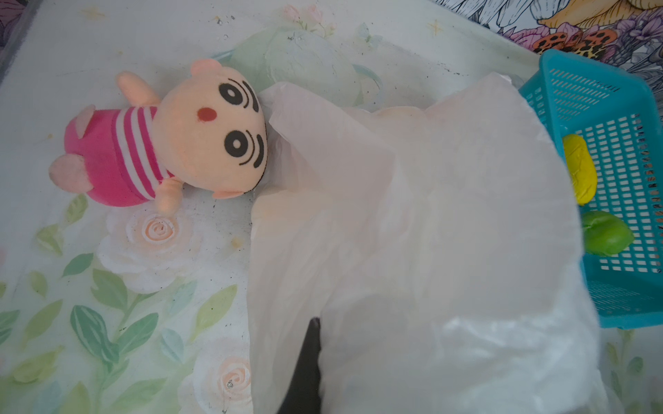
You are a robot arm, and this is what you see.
What's the distance from my viewpoint to the surface at (246, 97)? Answer: 8.9 inches.
Which is at less depth: the surface at (595, 191) or the surface at (93, 168)? Answer: The surface at (93, 168).
Distance of the surface at (597, 210) from the lens? Answer: 17.4 inches.
How far back from the lens is the surface at (570, 171)? Answer: 16.9 inches.
What's the additional depth of the surface at (251, 77) compared with the surface at (125, 75)? Answer: 4.1 inches.
If I drew a straight line from the surface at (251, 77) to the surface at (246, 97), how long would it be? Answer: 4.6 inches.
